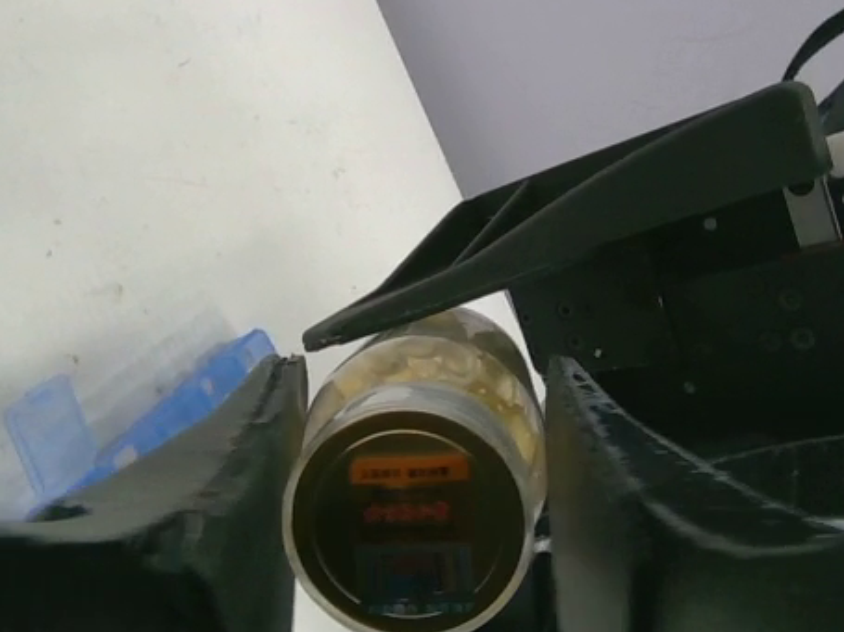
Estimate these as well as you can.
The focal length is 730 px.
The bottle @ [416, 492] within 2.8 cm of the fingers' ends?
Nope.
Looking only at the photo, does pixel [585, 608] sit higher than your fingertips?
Nope.
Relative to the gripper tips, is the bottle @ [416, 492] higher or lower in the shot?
Lower.
